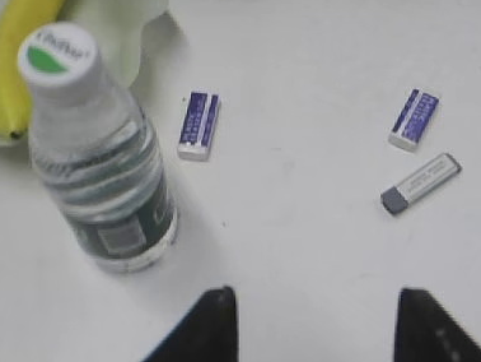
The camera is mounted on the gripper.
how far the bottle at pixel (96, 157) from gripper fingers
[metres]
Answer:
around 0.195 metres
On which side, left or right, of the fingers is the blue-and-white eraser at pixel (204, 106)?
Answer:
left
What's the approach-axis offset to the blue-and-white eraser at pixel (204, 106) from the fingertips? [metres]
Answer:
around 0.321 metres
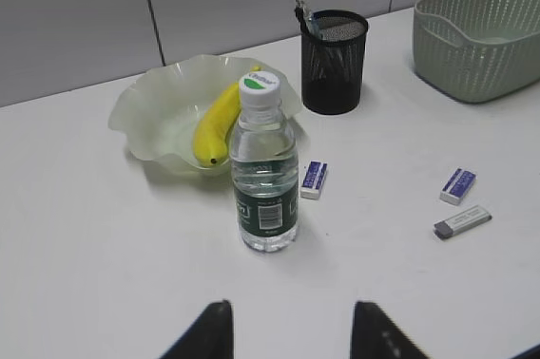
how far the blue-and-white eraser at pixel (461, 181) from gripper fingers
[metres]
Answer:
around 0.416 metres
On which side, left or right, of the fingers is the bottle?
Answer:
left
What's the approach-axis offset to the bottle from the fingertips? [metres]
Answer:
around 0.249 metres
